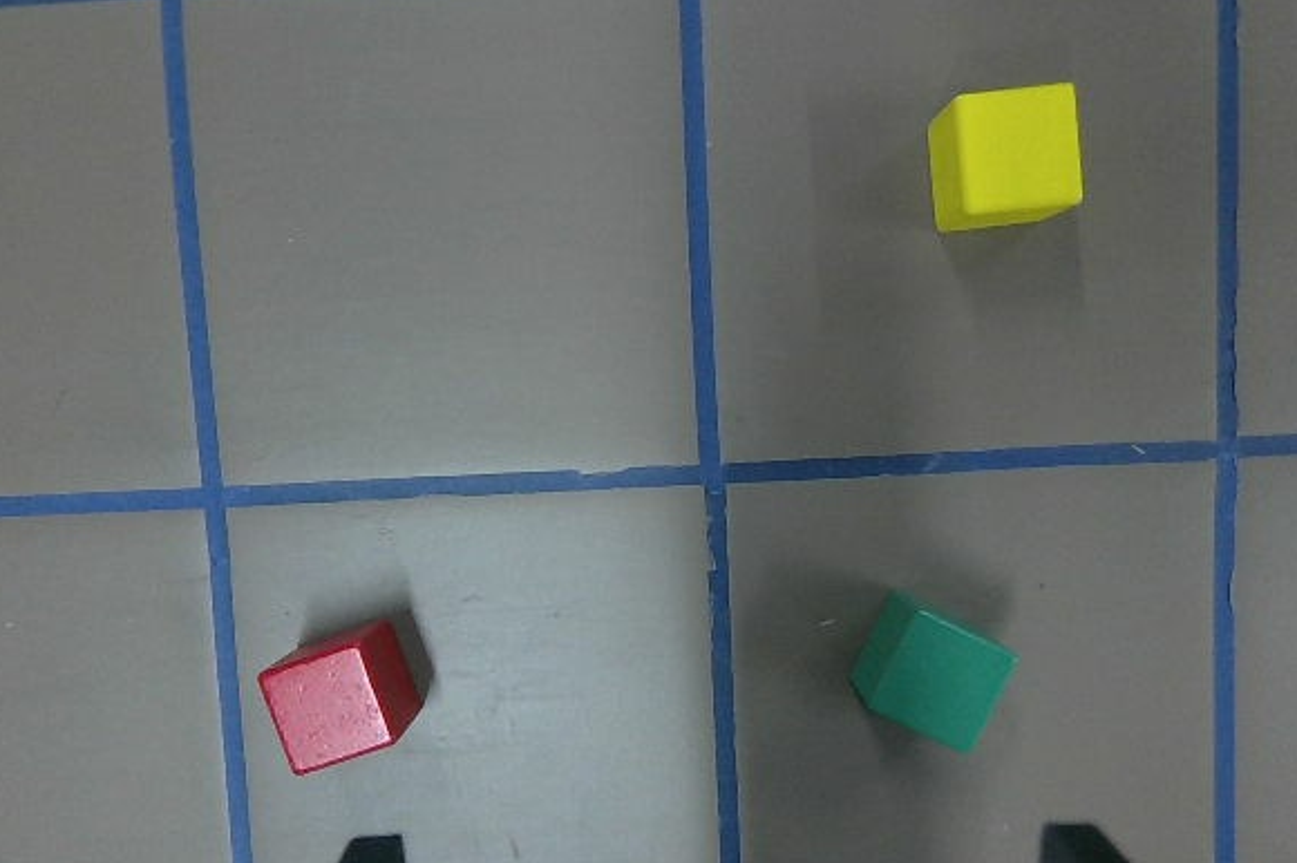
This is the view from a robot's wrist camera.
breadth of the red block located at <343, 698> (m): 0.064
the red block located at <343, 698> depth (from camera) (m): 0.443
